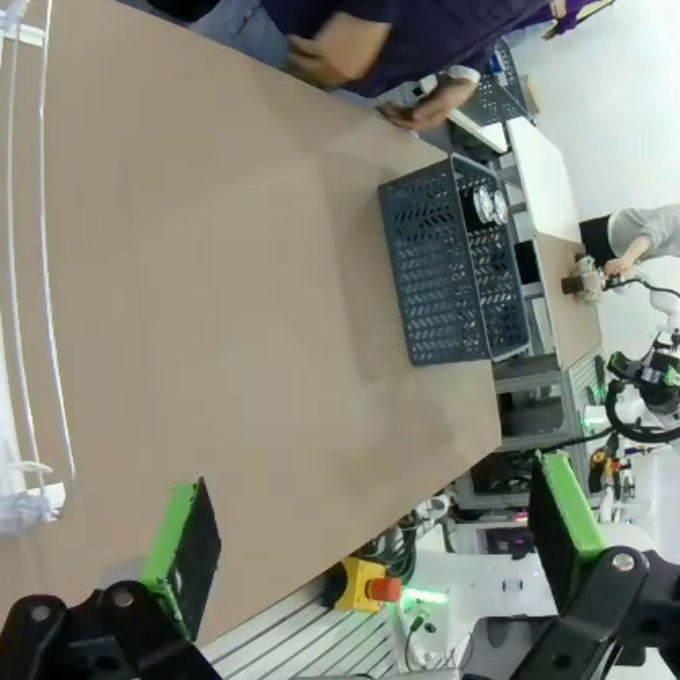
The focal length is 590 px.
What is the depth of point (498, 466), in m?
2.894
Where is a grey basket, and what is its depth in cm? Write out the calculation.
Pixel: (456, 277)
Endpoints: (435, 165), (472, 360)
Size in the image = sqrt((472 - 435)^2 + (360 - 165)^2) = 198 px
Real size: about 27.8 cm
Distance = focal length * real size / size in the image = 590 * 27.8 / 198 = 82.8 cm
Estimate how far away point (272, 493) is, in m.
0.562
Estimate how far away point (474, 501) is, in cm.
282.4
